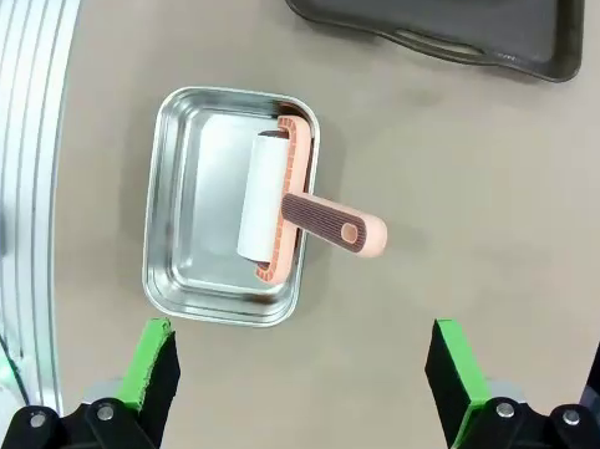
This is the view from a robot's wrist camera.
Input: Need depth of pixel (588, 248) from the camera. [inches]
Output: 16.0 inches
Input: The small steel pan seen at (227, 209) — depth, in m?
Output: 0.399 metres
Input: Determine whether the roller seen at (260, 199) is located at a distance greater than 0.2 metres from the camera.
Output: yes
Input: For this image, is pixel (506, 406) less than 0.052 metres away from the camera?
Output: no
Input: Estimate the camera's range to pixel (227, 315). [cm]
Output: 36.2 centimetres
